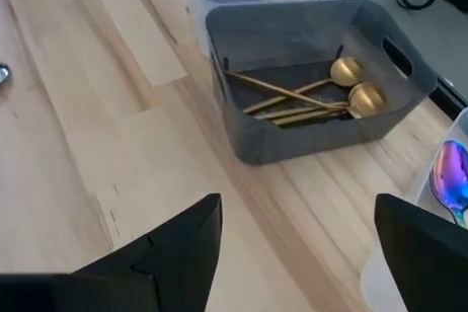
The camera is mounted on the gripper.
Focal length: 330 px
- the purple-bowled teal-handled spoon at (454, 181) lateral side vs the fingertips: right
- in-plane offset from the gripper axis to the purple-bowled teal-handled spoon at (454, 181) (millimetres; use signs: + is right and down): 158, 81
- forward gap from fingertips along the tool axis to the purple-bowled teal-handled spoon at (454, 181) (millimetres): 179
